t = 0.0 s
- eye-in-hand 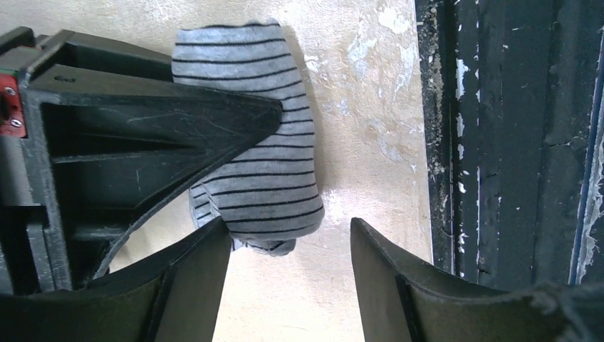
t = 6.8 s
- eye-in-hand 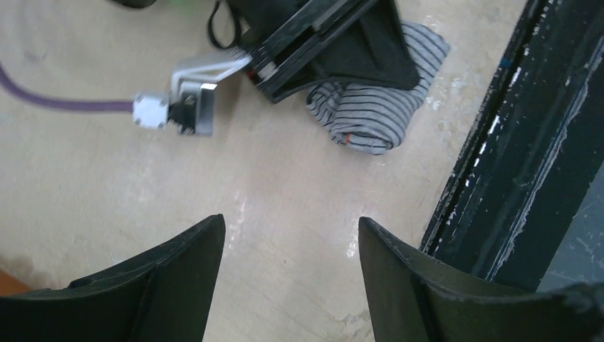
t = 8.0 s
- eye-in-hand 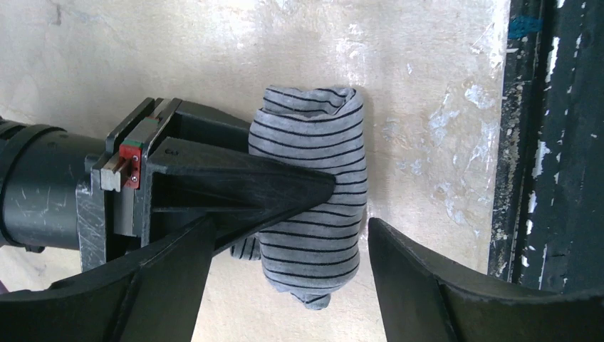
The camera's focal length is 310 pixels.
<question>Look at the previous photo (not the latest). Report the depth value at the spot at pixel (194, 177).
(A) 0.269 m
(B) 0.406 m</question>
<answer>A</answer>
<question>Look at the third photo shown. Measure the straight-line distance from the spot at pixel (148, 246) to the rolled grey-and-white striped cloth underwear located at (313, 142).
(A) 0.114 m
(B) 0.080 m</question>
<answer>B</answer>
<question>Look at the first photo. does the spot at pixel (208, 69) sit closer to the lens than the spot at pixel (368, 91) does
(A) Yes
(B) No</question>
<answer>A</answer>
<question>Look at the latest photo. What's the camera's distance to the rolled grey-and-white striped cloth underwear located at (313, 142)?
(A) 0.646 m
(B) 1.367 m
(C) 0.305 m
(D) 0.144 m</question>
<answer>D</answer>
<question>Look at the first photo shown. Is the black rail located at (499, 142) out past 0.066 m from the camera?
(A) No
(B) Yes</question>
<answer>B</answer>
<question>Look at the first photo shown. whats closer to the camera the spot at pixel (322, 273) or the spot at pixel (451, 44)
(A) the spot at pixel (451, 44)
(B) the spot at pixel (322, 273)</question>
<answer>A</answer>
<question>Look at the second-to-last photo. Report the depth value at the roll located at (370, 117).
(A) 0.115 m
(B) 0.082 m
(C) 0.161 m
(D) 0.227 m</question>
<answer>D</answer>
